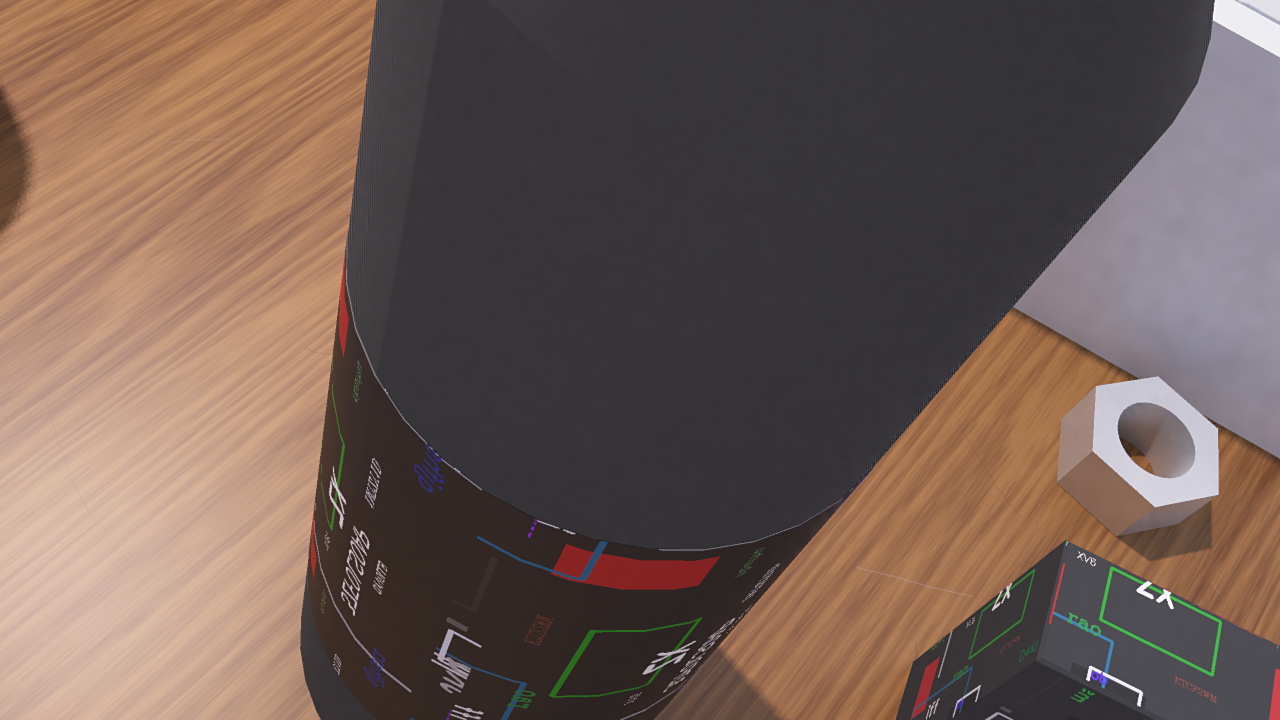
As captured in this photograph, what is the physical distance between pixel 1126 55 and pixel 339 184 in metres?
0.299

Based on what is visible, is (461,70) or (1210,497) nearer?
(461,70)

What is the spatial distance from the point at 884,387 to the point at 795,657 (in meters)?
0.211

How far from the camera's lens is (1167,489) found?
38.5 centimetres

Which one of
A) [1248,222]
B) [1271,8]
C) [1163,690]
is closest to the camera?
[1163,690]

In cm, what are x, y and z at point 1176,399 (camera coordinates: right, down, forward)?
(15.6, 1.1, 40.3)

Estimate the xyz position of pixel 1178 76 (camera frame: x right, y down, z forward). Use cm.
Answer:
(5.2, -2.7, 13.4)

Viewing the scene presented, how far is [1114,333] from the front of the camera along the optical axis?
0.422 metres

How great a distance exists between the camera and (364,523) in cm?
22.3

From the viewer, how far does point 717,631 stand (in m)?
0.235

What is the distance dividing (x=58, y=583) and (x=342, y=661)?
86mm

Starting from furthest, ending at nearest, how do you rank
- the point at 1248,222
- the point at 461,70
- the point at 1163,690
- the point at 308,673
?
the point at 1248,222
the point at 308,673
the point at 1163,690
the point at 461,70

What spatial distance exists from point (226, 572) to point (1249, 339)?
288mm

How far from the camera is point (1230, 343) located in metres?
0.404

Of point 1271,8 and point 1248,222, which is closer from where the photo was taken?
point 1248,222

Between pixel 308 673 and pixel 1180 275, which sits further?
pixel 1180 275

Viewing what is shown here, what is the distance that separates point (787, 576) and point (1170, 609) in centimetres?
10.4

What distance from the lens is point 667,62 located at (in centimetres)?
11.8

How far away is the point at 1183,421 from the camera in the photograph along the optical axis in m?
0.399

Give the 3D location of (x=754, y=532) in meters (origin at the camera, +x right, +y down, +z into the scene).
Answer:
(0.015, 0.023, 0.188)

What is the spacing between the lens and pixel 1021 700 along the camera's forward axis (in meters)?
0.292

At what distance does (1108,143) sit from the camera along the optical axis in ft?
0.424

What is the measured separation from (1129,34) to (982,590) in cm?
27.5
